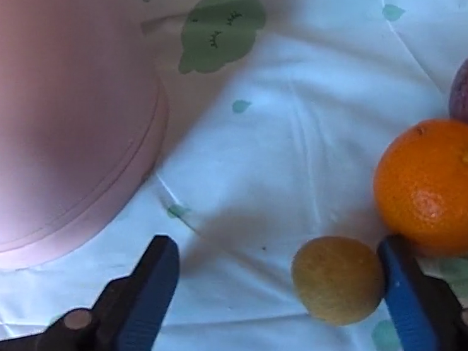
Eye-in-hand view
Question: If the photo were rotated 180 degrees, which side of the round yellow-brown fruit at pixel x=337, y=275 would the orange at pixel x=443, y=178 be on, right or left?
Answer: left

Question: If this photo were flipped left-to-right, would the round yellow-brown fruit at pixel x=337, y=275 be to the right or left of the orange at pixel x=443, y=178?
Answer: right

